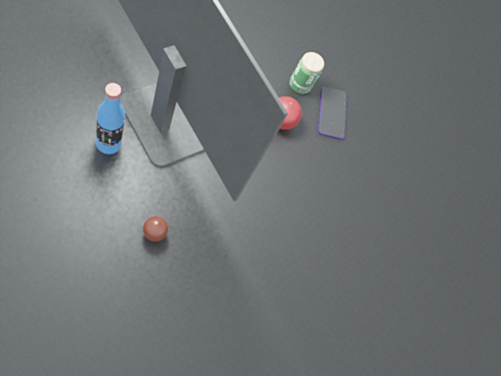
- As seen in the photo, which lies farther from the camera: the jar at 307,73 or the ball at 155,229?
- The jar is more distant.
- What's the range from the camera to the bottle at 110,121?
- Maybe 1.28 meters.
- Which sits closer to the camera, the spot at 52,85 or the monitor at 202,91, in this frame?
- That's the monitor at 202,91.
- Camera-to-spot at 337,97 range?
- Its depth is about 1.64 meters.
- Tell me how far it is between the jar at 307,73 and the monitor at 202,91.
- That's roughly 0.43 meters.
- How far apart, point to point, are the bottle at 110,121 and the ball at 155,229?
- Roughly 0.25 meters in a straight line.
